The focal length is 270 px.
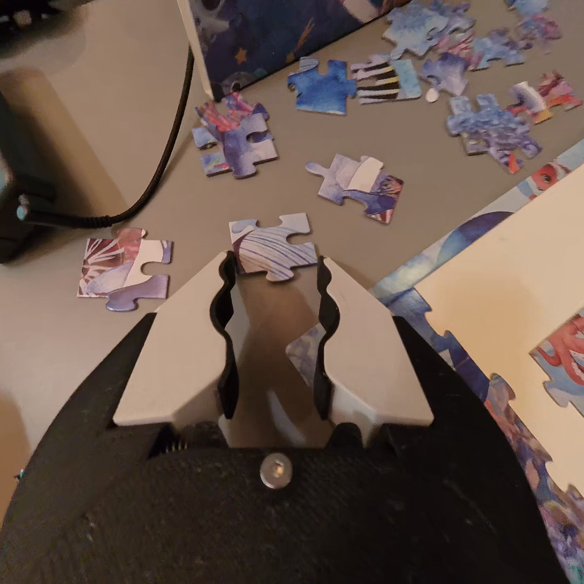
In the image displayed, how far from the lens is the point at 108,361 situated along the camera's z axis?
2.95 inches

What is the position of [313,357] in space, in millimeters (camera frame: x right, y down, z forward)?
(11, 35, 148)

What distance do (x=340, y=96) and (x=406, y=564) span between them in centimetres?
22.8

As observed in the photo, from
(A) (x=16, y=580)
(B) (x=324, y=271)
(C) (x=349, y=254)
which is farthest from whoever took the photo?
(C) (x=349, y=254)

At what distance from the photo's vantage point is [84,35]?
0.581 feet

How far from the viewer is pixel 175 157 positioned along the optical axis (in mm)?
166

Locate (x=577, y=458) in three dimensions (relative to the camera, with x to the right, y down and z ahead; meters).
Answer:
(0.148, 0.087, 0.150)

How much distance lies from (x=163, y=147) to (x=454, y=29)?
9.41 inches

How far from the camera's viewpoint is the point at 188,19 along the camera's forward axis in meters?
0.14

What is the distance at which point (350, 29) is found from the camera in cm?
19.8

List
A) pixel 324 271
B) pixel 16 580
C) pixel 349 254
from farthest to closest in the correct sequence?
pixel 349 254
pixel 324 271
pixel 16 580

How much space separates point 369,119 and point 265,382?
184mm

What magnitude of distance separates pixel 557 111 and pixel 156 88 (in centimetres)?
28.6

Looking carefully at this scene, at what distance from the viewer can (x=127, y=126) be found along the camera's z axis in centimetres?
16.7

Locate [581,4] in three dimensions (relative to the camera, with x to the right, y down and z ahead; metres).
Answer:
(0.241, -0.240, 0.231)

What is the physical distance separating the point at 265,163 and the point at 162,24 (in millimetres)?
133

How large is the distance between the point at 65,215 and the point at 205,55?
11.7cm

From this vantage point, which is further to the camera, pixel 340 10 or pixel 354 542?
pixel 340 10

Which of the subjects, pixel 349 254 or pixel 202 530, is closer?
pixel 202 530

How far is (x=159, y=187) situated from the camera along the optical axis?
0.527ft

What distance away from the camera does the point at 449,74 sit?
0.20 m

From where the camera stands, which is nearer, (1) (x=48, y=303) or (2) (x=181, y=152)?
(1) (x=48, y=303)

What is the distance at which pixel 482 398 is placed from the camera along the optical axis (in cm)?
15.2
